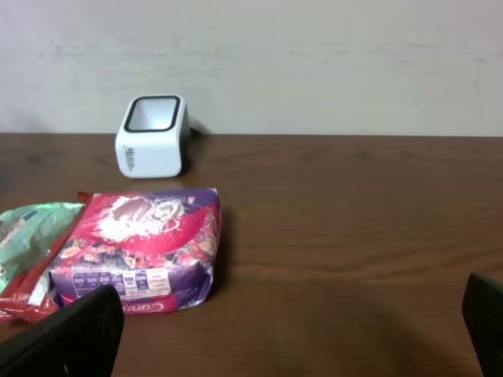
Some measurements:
**Question:** Figure out the distance from the fingertips to the green packet. A rough figure will do.
**Answer:** The green packet is located 0.32 m from the end effector's fingertips.

**Question:** How big is the sideways gap from the hand to the white barcode scanner, and which way? A rough figure will do.
**Answer:** The lateral shift required before the jaws line up with the white barcode scanner is 0.18 m left.

**Question:** Would moving the gripper 0.81 m in its pointing direction leave it still before the white barcode scanner? Reply YES or NO.
**Answer:** NO

